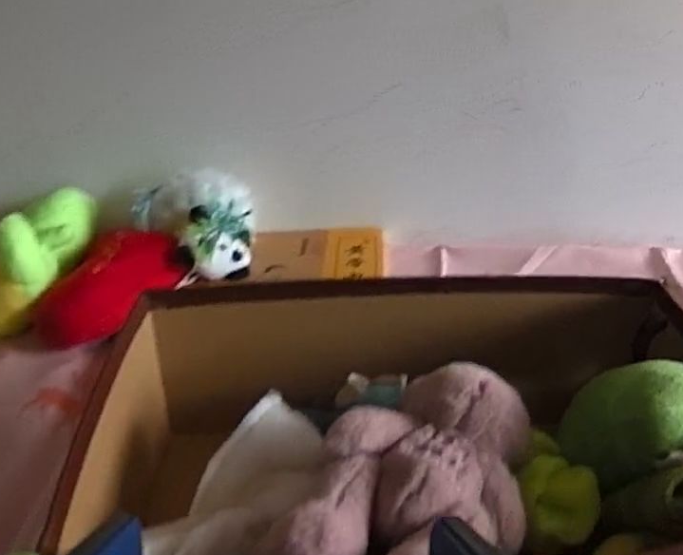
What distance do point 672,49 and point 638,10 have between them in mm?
51

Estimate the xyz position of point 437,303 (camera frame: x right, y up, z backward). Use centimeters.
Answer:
(5.6, -1.5, -41.1)

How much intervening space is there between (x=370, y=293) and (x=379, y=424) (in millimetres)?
112

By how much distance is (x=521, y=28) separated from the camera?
1.988 ft

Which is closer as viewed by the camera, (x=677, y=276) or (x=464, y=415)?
(x=464, y=415)

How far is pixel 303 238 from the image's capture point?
69.1 cm

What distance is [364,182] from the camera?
2.232 ft

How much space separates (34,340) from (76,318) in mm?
60

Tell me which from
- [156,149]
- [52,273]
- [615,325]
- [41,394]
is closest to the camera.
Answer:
[615,325]

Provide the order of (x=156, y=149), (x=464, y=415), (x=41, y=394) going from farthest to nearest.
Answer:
(x=156, y=149) > (x=41, y=394) > (x=464, y=415)

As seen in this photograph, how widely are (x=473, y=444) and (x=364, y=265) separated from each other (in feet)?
1.110

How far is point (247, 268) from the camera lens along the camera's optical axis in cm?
63.4

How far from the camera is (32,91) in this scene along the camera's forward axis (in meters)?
0.639

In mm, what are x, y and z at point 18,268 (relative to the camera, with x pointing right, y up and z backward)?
(-265, 12, -540)

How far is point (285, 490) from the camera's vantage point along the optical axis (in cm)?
30.4

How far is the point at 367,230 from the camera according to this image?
69.6 centimetres

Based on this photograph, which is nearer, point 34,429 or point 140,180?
point 34,429

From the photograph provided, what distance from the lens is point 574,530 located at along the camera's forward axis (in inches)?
12.12

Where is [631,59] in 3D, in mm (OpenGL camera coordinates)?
(276, 213, -612)

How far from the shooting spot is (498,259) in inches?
26.39

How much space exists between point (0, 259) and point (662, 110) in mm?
624

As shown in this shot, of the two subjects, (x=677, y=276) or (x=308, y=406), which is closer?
(x=308, y=406)

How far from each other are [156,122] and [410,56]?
0.248 m
